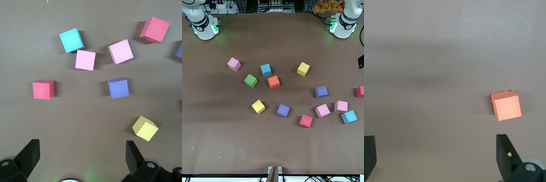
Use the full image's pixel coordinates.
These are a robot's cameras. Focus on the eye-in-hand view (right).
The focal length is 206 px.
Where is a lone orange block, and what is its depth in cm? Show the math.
Position in the image: (506, 105)
Endpoints: (503, 91), (509, 119)
Size in the image = √((509 - 503)² + (119 - 91)²) = 29 px
Physical size ≈ 7.5 cm
Distance from the camera = focal length · physical size / size in the image = 206 · 7.5 / 29 = 53.3 cm
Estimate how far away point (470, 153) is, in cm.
62.4
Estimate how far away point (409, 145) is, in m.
0.627
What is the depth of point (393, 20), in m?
0.573
